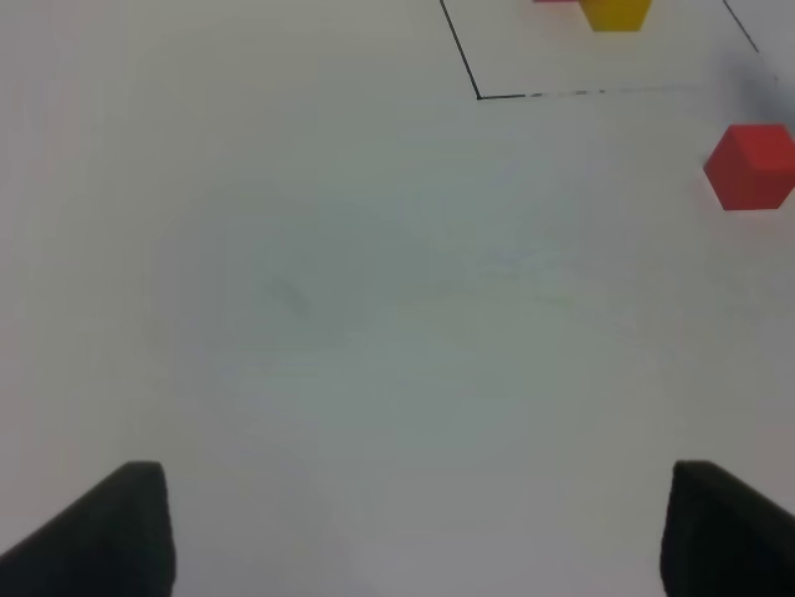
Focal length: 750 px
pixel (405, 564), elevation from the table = 0.000 m
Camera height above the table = 0.349 m
